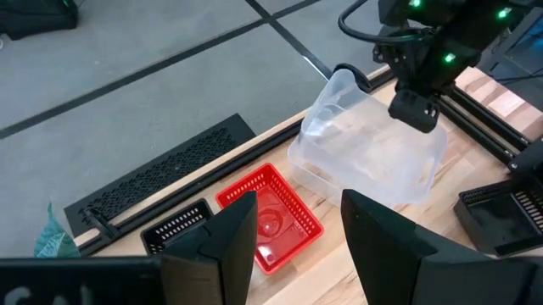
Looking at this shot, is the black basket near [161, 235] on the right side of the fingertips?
No

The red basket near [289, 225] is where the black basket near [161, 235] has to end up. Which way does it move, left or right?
Right

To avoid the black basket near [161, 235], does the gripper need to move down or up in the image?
Up

